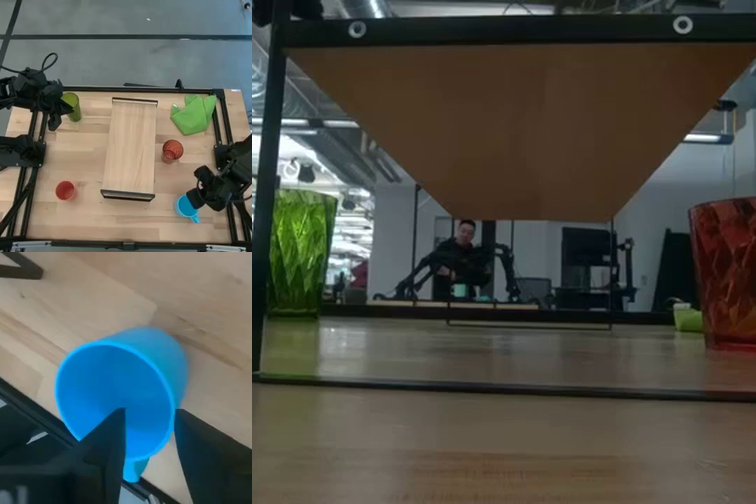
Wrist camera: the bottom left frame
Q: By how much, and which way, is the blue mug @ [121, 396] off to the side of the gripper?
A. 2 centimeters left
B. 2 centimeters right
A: A
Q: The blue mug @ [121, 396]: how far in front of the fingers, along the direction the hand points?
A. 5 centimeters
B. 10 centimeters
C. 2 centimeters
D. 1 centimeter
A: B
